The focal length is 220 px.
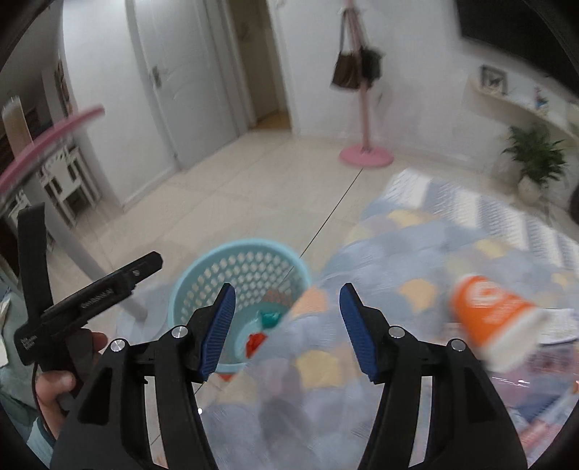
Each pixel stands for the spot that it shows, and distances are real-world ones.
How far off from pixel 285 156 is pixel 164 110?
1097mm

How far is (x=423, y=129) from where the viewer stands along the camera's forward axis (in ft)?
3.899

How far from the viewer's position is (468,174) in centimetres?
108.5

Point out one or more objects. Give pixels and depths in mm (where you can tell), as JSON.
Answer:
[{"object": "patterned bedcover", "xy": [416, 253], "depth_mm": 273}, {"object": "orange-and-white bottle", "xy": [496, 318]}]

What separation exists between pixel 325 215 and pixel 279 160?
2.384 ft

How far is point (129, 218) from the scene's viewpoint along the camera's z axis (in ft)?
4.533

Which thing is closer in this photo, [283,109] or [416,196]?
[416,196]

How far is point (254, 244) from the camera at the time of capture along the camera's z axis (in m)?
0.446

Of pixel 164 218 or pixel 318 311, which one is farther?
pixel 164 218

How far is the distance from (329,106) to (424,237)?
1539 mm

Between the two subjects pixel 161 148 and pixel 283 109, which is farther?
pixel 283 109

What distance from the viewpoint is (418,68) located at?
924mm

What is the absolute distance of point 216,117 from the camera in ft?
6.164

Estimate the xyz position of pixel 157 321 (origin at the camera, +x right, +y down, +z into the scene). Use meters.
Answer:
(-0.487, 0.318, 0.671)

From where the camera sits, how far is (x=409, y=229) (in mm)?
309

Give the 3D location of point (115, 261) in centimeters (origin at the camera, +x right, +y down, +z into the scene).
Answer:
(-103.8, 15.8, 102.4)

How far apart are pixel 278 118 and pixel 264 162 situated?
140.3cm

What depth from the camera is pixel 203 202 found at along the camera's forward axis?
4.235 ft
